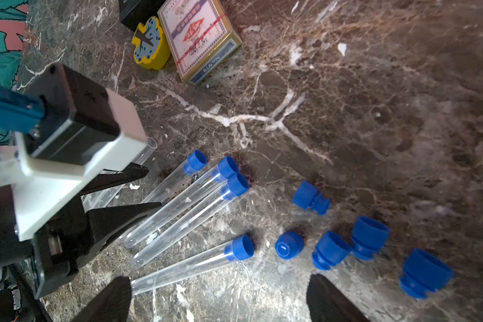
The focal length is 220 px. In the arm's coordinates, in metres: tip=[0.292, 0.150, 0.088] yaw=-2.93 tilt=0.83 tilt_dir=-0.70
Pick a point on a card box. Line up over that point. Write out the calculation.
Card box: pixel (196, 27)
Spot straight below the gripper: (275, 252)
Error right in the image ≈ -0.056 m
Error up in the image ≈ 0.177 m
Image right, in the arm's axes = (cos(yaw), sin(yaw)) = (cos(-2.93), sin(-2.93)) = (-0.978, -0.210)
Image up, in the arm's axes = (-sin(yaw), cos(yaw)) = (0.210, -0.978)
Move = error right × image right + error up × image up = -0.056 × (-0.978, -0.210) + 0.177 × (0.210, -0.978) = (0.092, -0.161) m
New position = tip + move = (0.292, 0.150) + (0.092, -0.161) = (0.384, -0.011) m
Length of the move = √(0.092² + (-0.161)²) = 0.185 m
Lined up already (within 0.02 m)? 0.185 ≥ 0.02, so no
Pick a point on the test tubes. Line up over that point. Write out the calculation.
Test tubes: pixel (186, 267)
Spot straight below the gripper: (275, 252)
Error right in the image ≈ -0.085 m
Error up in the image ≈ -0.024 m
Image right, in the arm's axes = (cos(yaw), sin(yaw)) = (cos(-2.93), sin(-2.93)) = (-0.978, -0.210)
Image up, in the arm's axes = (-sin(yaw), cos(yaw)) = (0.210, -0.978)
Move = error right × image right + error up × image up = -0.085 × (-0.978, -0.210) + (-0.024) × (0.210, -0.978) = (0.078, 0.041) m
New position = tip + move = (0.292, 0.150) + (0.078, 0.041) = (0.370, 0.191) m
Length of the move = √(0.078² + 0.041²) = 0.088 m
Lined up already (within 0.02 m)? 0.088 ≥ 0.02, so no
